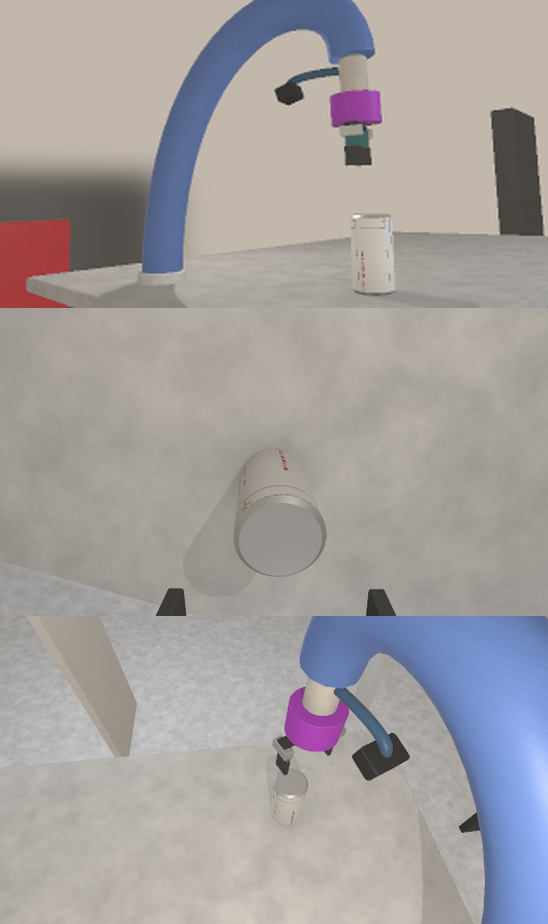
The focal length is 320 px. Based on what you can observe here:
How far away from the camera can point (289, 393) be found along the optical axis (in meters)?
0.314

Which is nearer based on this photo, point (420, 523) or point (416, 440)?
point (416, 440)

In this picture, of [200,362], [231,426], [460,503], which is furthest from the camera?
[460,503]

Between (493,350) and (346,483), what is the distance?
0.625 feet

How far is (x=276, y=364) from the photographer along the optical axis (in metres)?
0.305

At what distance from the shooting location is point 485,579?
399 millimetres

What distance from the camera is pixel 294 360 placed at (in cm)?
30.5

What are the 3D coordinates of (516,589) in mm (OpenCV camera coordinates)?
(305, 160, 407)

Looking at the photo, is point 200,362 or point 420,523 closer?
point 200,362

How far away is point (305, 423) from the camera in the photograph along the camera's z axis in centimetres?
32.4

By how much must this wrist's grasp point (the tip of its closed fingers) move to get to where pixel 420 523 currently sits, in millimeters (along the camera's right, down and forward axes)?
(166, 2, 224)

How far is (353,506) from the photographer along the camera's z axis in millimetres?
356

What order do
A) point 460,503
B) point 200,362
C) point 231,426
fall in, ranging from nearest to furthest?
1. point 200,362
2. point 231,426
3. point 460,503

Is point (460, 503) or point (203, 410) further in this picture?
point (460, 503)

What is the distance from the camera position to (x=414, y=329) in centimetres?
30.2

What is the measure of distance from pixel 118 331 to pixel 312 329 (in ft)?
0.567

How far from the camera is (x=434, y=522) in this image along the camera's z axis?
1.211ft

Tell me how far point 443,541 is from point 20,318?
482 millimetres

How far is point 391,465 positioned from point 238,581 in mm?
219

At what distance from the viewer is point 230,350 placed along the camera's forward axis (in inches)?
11.74

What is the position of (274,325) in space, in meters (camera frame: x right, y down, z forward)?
(0.000, -0.124, 0.294)

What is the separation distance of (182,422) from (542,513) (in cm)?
41.5

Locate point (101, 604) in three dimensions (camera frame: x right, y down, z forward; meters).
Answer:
(-0.801, 0.662, 1.502)

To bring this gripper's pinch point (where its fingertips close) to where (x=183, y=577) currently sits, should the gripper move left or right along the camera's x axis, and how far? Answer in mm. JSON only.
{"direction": "left", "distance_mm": 105}

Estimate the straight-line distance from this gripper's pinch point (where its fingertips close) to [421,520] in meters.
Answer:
0.279

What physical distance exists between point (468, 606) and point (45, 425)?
20.63 inches
